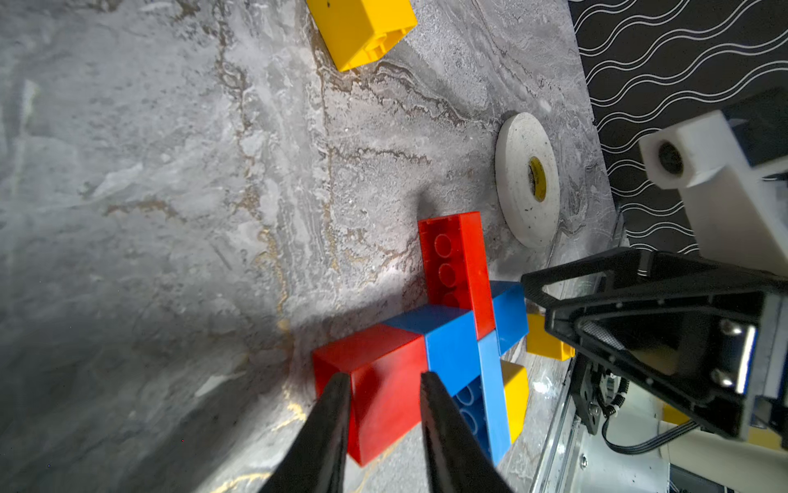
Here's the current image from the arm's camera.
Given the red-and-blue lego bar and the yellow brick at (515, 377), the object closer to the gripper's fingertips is the red-and-blue lego bar.
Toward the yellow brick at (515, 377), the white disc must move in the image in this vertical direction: down.
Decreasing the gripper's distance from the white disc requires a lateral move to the right.
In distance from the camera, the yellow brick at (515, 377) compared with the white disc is closer.
